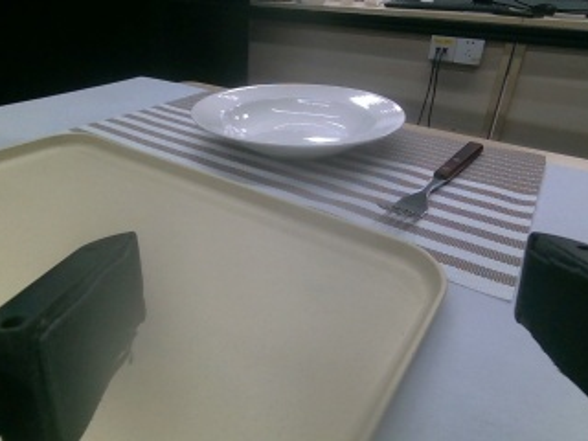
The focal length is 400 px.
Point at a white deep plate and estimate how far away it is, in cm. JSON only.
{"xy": [300, 116], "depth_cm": 46.2}
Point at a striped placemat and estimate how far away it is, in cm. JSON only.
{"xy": [493, 201], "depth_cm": 31.7}
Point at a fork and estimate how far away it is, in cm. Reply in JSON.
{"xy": [434, 188], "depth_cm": 33.0}
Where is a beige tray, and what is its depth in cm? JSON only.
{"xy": [179, 267], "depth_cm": 23.3}
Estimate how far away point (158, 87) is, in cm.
60.9
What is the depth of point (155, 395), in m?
0.160
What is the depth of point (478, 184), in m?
0.343
